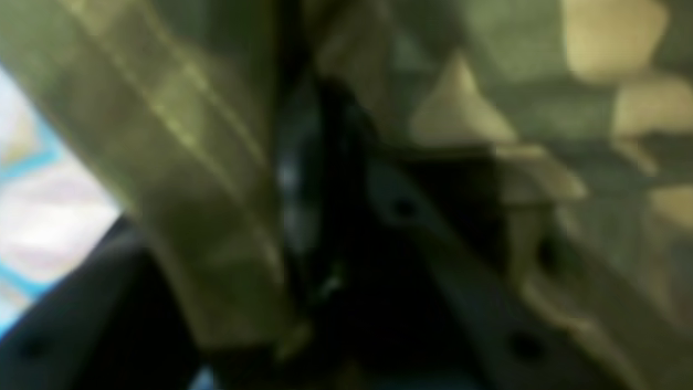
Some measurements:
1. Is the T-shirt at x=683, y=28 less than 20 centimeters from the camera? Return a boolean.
True
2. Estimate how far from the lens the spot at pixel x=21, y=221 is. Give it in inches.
6.0 inches.
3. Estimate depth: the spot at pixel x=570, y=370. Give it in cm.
6.6 centimeters.
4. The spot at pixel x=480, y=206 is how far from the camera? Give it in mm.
113 millimeters.
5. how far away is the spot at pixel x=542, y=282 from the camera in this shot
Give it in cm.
11.4 centimeters.
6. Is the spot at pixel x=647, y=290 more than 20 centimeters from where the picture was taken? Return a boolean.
False
